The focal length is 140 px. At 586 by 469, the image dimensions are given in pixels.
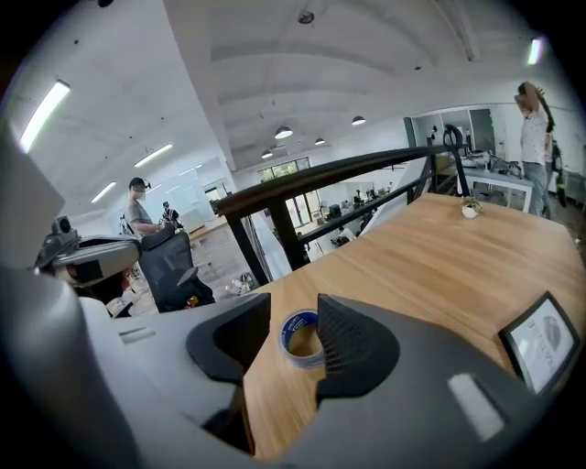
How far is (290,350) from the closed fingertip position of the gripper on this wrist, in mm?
184

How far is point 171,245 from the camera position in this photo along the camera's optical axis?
3.044 ft

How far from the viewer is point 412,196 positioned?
3.152m

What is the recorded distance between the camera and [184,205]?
13.505 ft

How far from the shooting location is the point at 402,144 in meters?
4.126

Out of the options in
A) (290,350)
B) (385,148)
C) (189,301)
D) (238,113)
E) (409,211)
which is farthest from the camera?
(385,148)

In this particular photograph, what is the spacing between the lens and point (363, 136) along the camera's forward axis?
17.274 ft

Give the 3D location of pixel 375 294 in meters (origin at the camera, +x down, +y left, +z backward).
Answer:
(0.135, -0.178, -0.257)

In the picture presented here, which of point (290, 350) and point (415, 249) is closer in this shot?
point (290, 350)

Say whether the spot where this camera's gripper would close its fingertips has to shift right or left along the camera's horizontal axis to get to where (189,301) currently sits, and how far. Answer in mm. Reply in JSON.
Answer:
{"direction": "left", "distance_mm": 712}

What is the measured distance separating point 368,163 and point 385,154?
6.30 inches

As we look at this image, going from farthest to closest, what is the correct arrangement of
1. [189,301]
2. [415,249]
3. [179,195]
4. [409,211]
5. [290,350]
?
[179,195], [189,301], [409,211], [415,249], [290,350]

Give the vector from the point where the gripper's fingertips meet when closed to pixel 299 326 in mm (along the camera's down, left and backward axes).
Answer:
(129, -20, -129)

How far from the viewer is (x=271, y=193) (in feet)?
1.367

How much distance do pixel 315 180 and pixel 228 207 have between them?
11.58 inches

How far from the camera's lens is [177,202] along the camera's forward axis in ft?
13.116

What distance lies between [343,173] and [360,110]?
6841mm

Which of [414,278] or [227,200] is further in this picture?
[227,200]

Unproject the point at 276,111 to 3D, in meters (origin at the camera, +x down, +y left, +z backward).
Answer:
(-4.306, 0.599, -4.023)

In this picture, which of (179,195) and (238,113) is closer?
(238,113)

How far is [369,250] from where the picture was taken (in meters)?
0.387

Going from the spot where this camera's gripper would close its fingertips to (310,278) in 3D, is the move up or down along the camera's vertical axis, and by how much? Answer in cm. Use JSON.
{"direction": "down", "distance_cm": 7.6}

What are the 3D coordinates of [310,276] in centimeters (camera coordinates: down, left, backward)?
(12.4, -5.0, -37.4)

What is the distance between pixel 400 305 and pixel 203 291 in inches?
42.18

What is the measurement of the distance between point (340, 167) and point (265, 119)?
18.695 feet

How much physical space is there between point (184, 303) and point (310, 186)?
3.571 ft

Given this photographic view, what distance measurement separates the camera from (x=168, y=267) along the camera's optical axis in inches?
35.20
